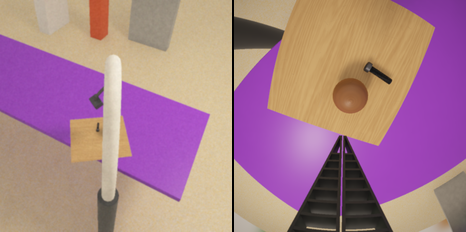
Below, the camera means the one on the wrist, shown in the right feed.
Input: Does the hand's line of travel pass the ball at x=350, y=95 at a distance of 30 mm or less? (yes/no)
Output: Yes.
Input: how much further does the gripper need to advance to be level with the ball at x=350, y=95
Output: 8.7 cm.
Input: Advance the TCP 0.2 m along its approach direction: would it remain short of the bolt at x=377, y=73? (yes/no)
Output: No.
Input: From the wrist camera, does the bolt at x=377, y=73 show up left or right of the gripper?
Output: Right.
